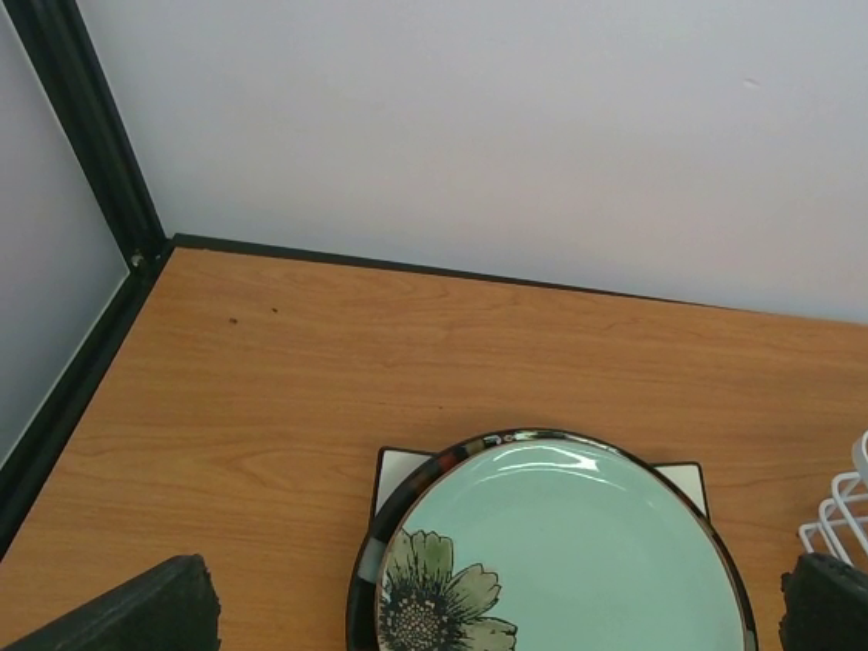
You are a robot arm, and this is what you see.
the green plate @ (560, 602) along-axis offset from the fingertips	181 millimetres.
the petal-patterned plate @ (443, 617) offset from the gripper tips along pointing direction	164 millimetres.
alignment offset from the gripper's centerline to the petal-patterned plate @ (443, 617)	27 millimetres left / 181 millimetres down.
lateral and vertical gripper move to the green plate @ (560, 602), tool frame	37 millimetres right / 187 millimetres down.
